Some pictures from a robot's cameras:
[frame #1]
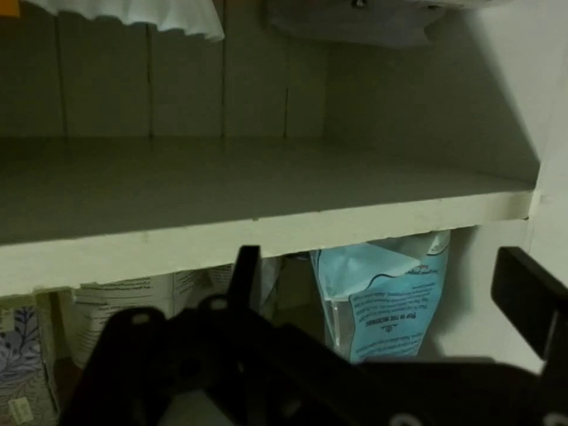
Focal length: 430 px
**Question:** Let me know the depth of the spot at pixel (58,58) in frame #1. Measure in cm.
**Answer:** 40.9

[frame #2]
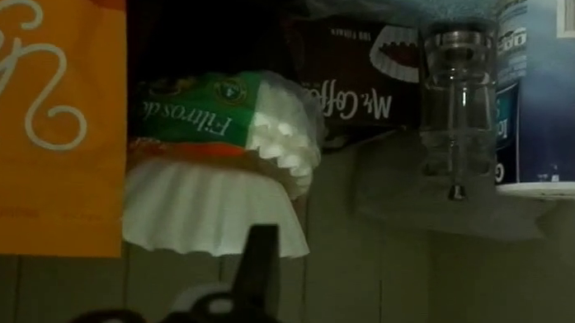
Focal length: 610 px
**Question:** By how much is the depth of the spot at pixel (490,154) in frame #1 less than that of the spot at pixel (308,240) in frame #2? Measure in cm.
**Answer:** 23.4

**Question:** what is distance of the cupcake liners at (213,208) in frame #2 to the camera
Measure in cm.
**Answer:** 30.4

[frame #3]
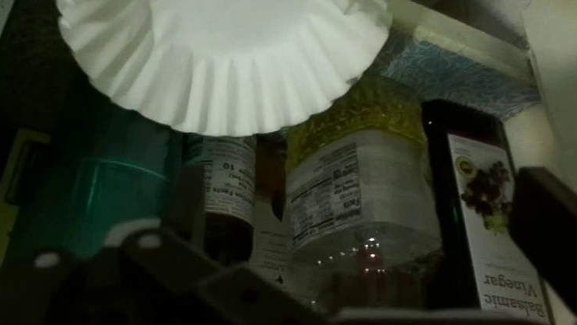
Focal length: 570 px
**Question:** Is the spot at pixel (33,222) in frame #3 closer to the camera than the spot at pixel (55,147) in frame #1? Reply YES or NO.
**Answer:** YES.

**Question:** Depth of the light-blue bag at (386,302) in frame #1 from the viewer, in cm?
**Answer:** 28.4

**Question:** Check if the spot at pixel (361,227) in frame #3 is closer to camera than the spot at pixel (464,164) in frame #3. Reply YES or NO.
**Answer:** YES.

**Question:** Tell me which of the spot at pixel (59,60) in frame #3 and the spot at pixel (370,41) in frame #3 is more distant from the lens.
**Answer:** spot at pixel (59,60) in frame #3

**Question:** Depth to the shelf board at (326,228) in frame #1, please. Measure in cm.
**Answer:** 22.2

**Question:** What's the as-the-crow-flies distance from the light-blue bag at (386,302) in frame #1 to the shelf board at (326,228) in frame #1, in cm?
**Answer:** 9.2

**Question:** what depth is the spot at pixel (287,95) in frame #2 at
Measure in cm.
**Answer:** 33.3

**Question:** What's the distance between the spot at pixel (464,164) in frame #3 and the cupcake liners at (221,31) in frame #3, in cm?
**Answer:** 15.6

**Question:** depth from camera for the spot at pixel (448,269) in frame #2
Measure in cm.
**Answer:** 58.3

